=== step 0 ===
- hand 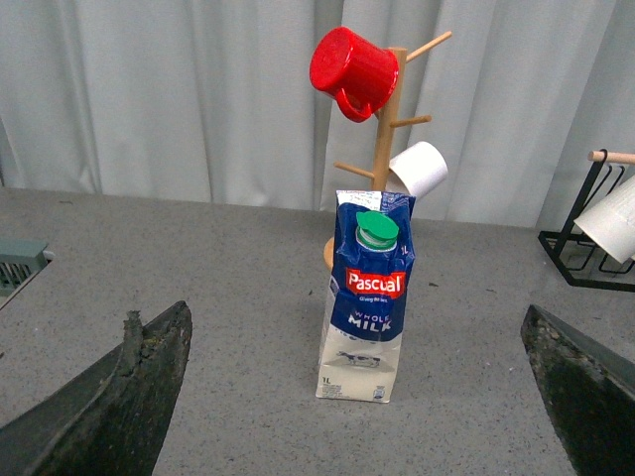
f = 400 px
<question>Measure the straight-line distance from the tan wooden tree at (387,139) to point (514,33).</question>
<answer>266 millimetres</answer>
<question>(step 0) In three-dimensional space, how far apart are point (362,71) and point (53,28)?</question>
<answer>507 millimetres</answer>
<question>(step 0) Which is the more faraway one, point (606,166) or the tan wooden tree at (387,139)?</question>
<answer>Point (606,166)</answer>
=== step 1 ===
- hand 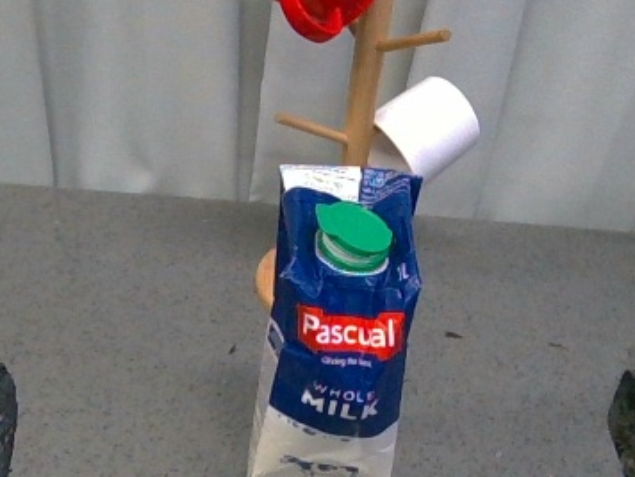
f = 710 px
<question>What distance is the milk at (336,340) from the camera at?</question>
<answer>299 millimetres</answer>
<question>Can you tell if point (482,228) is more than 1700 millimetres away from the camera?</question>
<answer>No</answer>
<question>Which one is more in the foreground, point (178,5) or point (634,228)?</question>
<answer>Point (178,5)</answer>
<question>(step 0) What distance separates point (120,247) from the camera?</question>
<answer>587 millimetres</answer>
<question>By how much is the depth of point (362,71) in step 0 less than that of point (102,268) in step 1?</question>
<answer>185 millimetres</answer>
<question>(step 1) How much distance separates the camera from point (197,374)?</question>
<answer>493 millimetres</answer>
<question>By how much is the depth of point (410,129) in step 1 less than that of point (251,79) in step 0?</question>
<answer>83 millimetres</answer>
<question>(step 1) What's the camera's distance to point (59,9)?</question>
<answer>618 millimetres</answer>
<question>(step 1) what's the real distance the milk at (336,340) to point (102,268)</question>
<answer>343 millimetres</answer>
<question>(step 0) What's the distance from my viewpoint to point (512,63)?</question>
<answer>573 millimetres</answer>
